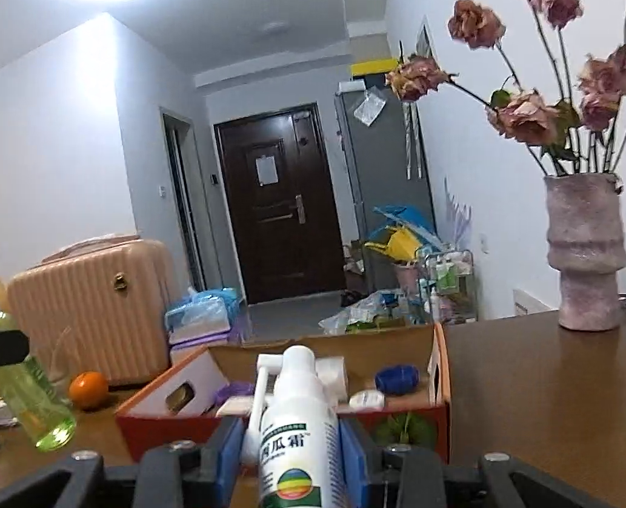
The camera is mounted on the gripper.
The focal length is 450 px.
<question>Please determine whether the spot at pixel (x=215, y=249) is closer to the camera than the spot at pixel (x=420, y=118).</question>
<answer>No</answer>
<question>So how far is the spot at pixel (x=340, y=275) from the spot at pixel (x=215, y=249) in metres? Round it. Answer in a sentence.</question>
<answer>My estimate is 1.4 meters.</answer>
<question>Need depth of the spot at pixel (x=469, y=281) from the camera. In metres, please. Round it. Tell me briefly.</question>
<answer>About 2.2 meters from the camera.</answer>
